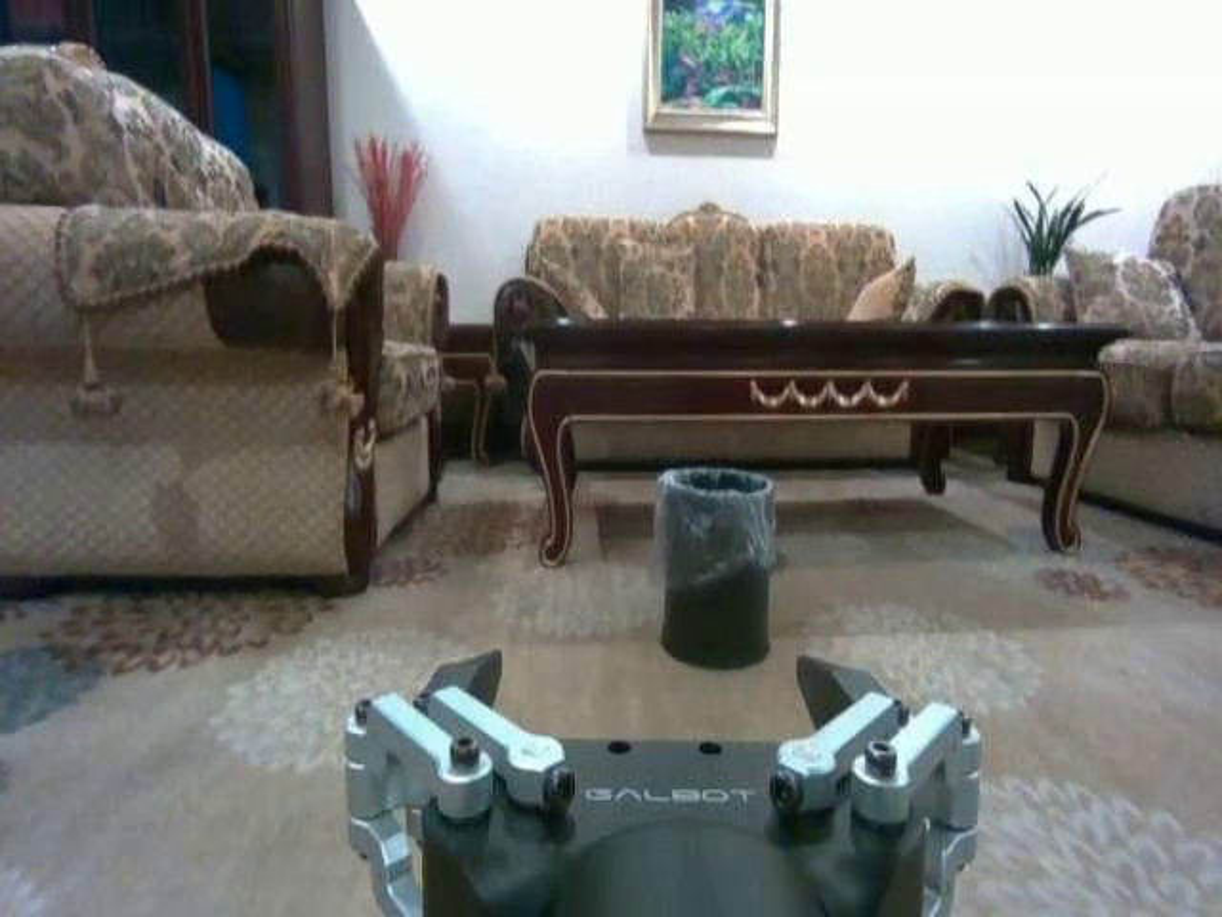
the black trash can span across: 205 millimetres
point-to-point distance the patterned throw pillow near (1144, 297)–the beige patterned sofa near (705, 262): 1864 millimetres
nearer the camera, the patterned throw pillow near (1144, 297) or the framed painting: The patterned throw pillow
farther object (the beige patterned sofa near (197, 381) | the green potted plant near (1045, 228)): The green potted plant
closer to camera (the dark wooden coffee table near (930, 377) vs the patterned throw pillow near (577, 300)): The dark wooden coffee table
